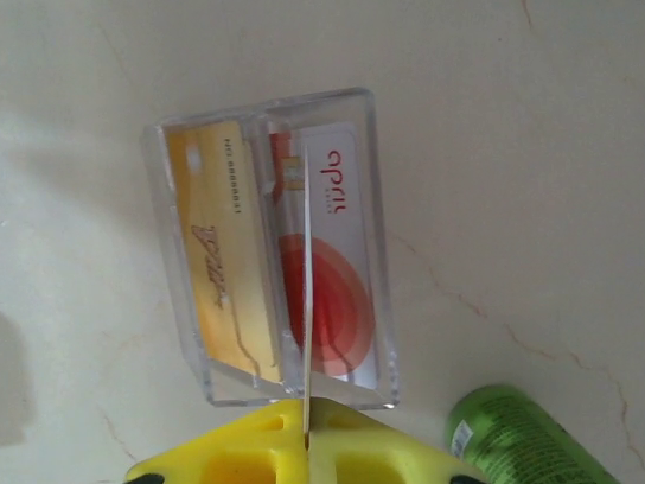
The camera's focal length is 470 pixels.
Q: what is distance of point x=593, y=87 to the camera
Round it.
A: 20 cm
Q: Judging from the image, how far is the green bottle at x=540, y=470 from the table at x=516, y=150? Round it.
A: 13 cm
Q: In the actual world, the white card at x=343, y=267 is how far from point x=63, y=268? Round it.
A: 13 cm
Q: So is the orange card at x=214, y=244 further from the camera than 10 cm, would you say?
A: Yes
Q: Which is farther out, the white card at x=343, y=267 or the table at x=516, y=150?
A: The table
